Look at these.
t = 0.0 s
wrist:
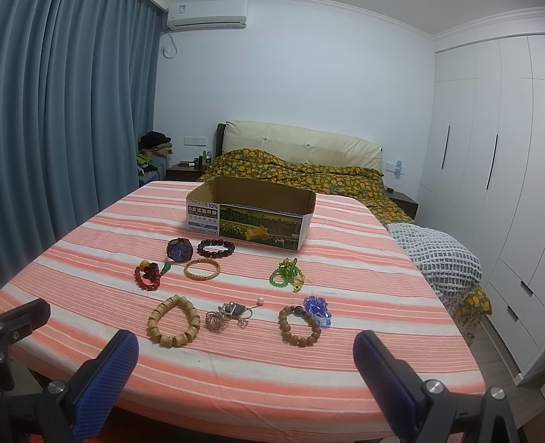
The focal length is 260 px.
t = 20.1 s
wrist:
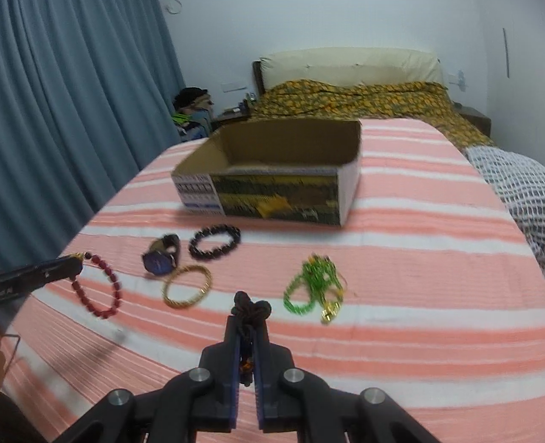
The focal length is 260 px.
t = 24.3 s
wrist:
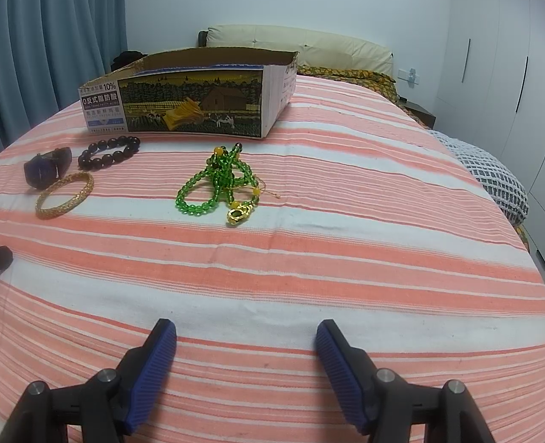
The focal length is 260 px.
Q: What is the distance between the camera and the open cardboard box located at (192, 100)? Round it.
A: 10 inches.
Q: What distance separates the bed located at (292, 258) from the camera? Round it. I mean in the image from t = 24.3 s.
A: 6 inches.
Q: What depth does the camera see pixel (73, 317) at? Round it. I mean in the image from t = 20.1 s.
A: 11 inches.
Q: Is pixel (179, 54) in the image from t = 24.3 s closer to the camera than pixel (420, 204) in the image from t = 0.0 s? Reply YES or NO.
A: YES.
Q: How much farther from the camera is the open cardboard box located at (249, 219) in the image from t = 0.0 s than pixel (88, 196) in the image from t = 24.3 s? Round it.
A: 15 inches.
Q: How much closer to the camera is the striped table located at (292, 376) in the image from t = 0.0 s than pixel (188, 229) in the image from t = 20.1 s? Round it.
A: 6 inches.
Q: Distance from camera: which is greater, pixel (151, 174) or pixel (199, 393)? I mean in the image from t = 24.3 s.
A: Pixel (151, 174).
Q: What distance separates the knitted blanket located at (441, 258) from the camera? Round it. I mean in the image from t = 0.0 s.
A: 36 inches.
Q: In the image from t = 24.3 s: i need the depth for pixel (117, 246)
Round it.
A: 6 inches.
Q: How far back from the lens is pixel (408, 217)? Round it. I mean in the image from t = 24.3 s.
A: 8 inches.
